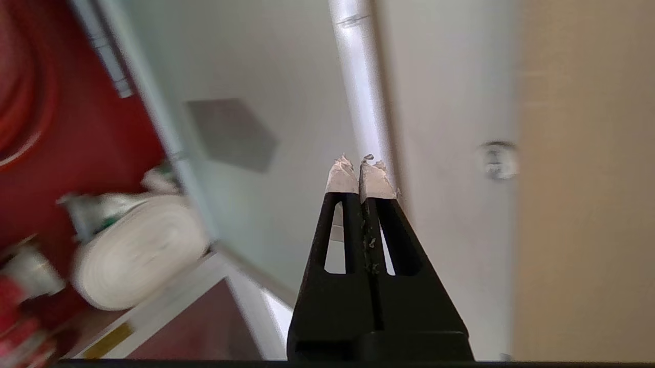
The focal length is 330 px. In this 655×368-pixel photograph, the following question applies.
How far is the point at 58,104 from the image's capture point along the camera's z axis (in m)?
0.616

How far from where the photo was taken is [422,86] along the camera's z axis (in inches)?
17.43

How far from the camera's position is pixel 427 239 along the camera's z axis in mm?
545

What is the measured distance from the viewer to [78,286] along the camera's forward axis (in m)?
0.652

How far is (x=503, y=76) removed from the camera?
38.6 centimetres

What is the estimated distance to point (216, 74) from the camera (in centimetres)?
49.5

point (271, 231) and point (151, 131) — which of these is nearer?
point (271, 231)

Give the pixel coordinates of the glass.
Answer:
(286,77)

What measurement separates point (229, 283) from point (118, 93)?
530 mm

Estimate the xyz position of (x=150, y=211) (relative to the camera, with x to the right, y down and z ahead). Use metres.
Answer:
(-0.393, 0.059, 0.720)

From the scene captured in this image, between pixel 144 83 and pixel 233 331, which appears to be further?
pixel 233 331

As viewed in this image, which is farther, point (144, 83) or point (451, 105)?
point (144, 83)

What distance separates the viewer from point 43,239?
67.9 centimetres

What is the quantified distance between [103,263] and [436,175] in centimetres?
66.9

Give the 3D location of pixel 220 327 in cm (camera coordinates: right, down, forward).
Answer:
(-28.7, 37.6, 86.1)

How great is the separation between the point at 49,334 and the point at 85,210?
256 mm

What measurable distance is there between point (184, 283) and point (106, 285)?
0.156 m

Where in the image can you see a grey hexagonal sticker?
[232,134]

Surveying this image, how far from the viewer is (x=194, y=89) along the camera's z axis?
1.807ft
